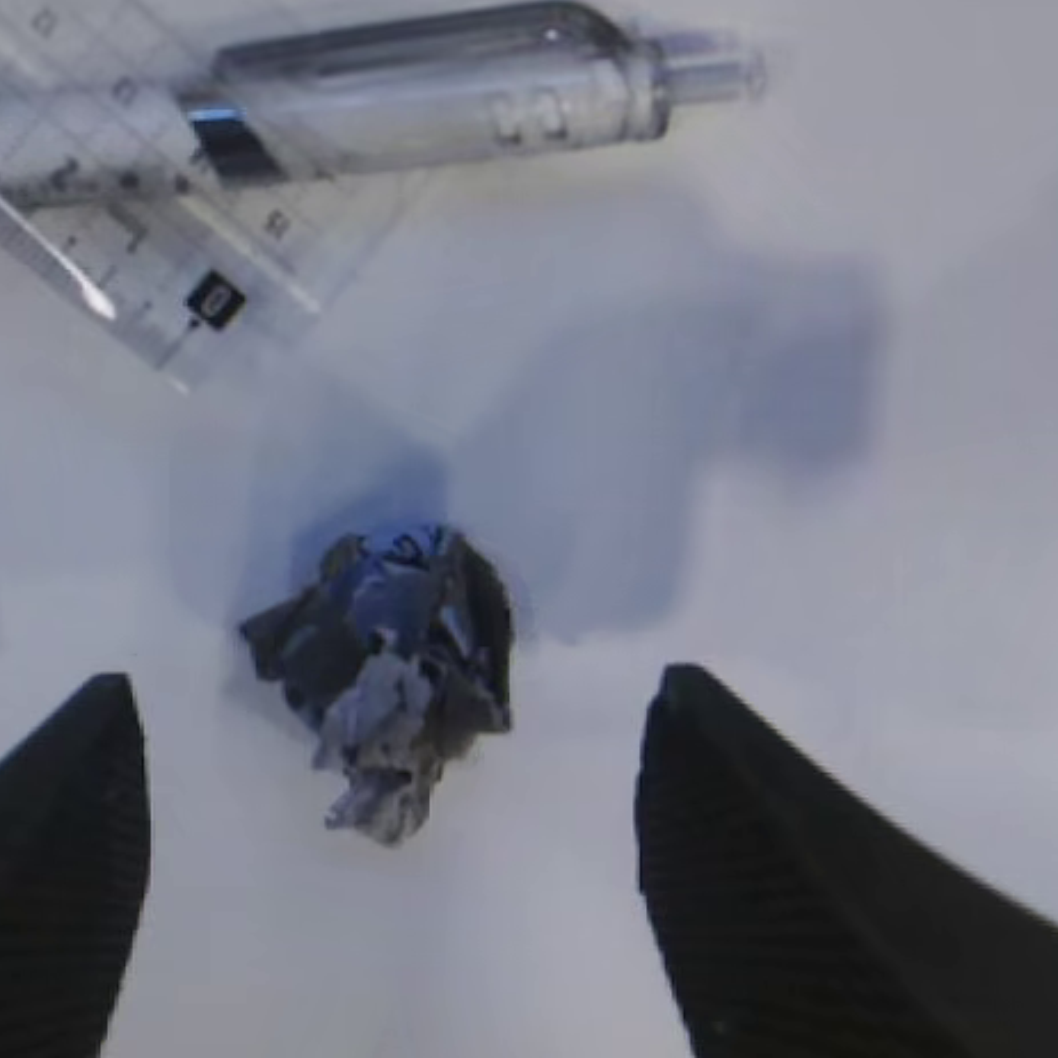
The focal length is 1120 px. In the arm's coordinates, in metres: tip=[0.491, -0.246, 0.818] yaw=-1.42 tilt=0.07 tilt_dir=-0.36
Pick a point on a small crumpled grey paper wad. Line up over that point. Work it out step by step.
Small crumpled grey paper wad: pixel (389, 675)
Where the gripper would land: (386, 701)
Gap right in the picture ≈ 0.000 m
Gap up in the picture ≈ 0.003 m
Picture right, in the arm's axes = (cos(yaw), sin(yaw)) = (cos(-1.42), sin(-1.42)) = (0.150, -0.989)
Picture up, in the arm's axes = (-sin(yaw), cos(yaw)) = (0.989, 0.150)
Move = gap right · picture right + gap up · picture up = 0.000 · (0.150, -0.989) + 0.003 · (0.989, 0.150) = (0.003, 0.000) m
New position = tip + move = (0.491, -0.246) + (0.003, 0.000) = (0.494, -0.246) m
Length of the move = √(0.003² + 0.000²) = 0.003 m
Already lined up (within 0.02 m)? 0.003 < 0.02, so yes
